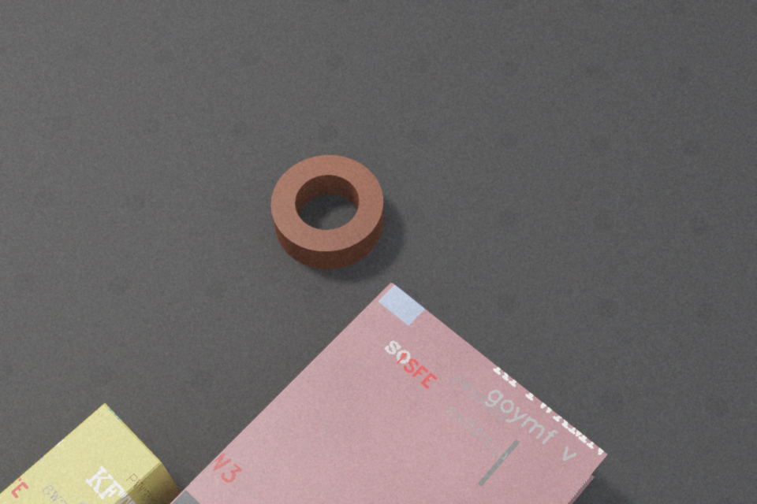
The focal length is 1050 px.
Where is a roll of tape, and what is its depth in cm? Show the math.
Position in the image: (321, 183)
Edge pixels: (327, 155), (327, 268)
Apparent size = 268 - 155 = 113 px
Actual size ≈ 5.9 cm
Depth = focal length · actual size / apparent size = 1050 · 5.9 / 113 = 54.8 cm
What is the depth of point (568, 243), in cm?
52.9
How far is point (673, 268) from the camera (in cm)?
52.2
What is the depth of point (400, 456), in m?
0.442
